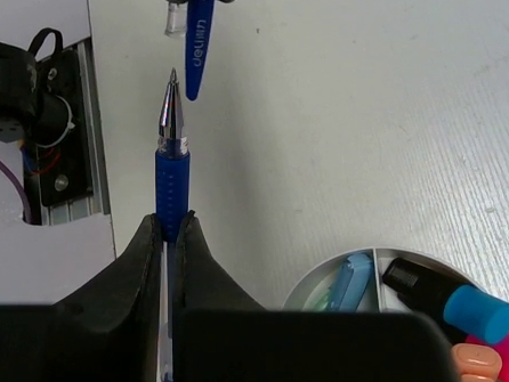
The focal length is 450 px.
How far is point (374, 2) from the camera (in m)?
0.432
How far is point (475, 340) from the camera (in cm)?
25.0
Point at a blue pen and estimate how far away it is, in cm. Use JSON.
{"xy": [201, 5], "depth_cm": 10.5}
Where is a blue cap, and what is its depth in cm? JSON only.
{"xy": [485, 317], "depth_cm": 24.5}
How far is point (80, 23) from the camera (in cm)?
58.9
